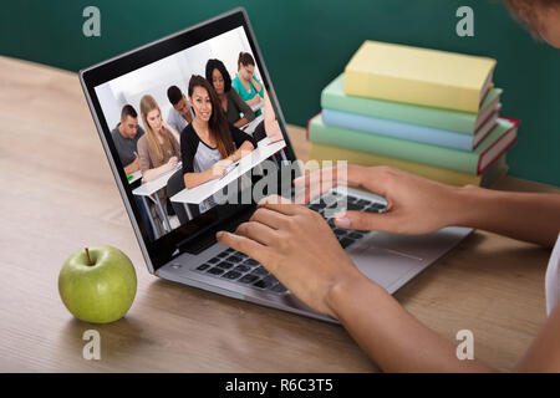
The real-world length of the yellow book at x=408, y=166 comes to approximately 0.24 m.
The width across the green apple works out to 0.08 m.
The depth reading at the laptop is 1.21 m.
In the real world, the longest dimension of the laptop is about 0.39 m.
